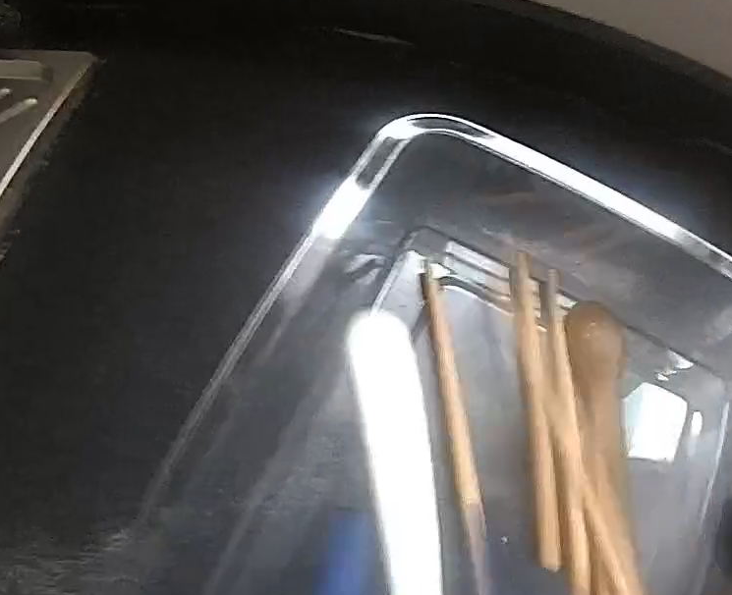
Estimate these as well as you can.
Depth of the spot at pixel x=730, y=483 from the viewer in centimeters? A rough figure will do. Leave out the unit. 21
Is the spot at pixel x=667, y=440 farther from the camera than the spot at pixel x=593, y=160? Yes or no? no
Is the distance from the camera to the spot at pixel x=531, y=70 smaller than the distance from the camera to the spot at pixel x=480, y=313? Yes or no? no
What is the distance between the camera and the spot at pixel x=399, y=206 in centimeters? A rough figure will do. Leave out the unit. 24
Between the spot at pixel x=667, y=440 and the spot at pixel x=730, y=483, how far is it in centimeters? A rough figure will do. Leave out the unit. 4
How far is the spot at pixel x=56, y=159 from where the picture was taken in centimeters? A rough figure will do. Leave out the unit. 27
